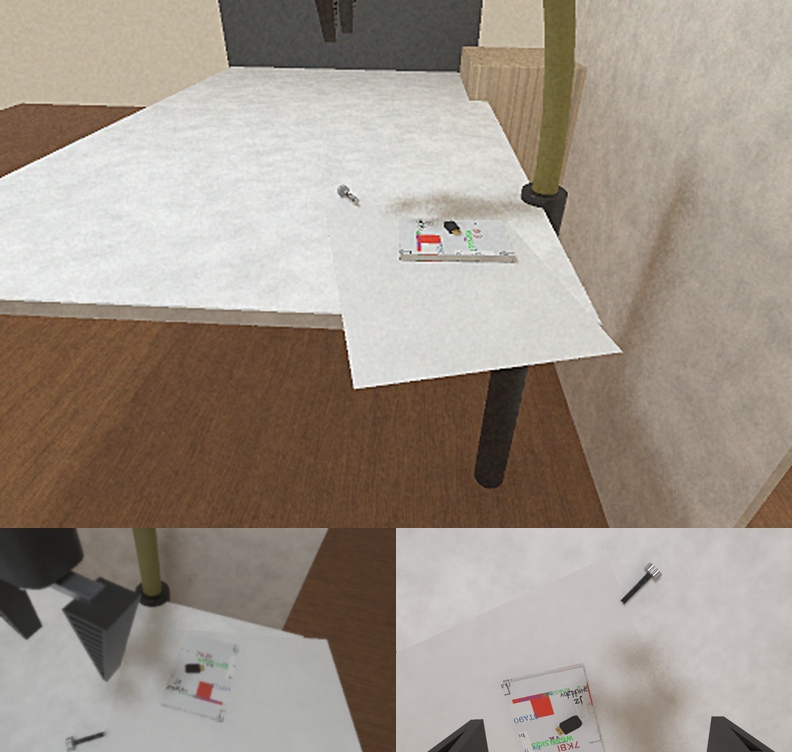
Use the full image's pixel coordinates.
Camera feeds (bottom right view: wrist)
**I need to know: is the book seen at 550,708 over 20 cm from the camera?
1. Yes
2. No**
1

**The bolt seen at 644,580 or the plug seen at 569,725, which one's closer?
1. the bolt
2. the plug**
1

